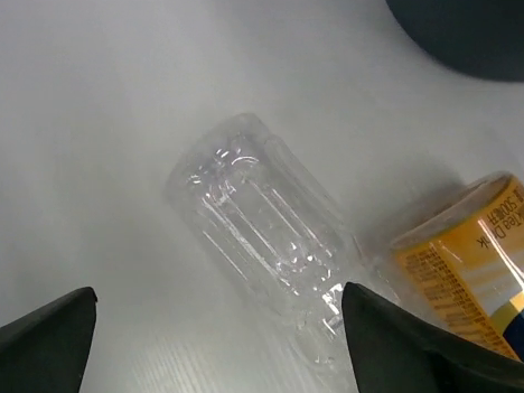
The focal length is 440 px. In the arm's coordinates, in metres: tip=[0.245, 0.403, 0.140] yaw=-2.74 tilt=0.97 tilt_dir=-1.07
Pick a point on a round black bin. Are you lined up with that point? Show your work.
Round black bin: pixel (494, 21)
Going straight down, the gripper lands at: (251, 287)
Offset right in the picture ~ 0.112 m
Offset up in the picture ~ 0.112 m
Picture right, in the arm's axes = (cos(yaw), sin(yaw)) = (cos(-2.74), sin(-2.74)) = (-0.920, -0.391)
Picture up, in the arm's axes = (-sin(yaw), cos(yaw)) = (0.391, -0.920)
Move = offset right * picture right + offset up * picture up = 0.112 * (-0.920, -0.391) + 0.112 * (0.391, -0.920) = (-0.059, -0.147) m
Target = tip + move = (0.245, 0.403) + (-0.059, -0.147) = (0.186, 0.256) m
Length of the move = sqrt((-0.059)**2 + (-0.147)**2) = 0.158 m
Lined up (within 0.02 m)? 0.158 >= 0.02, so no
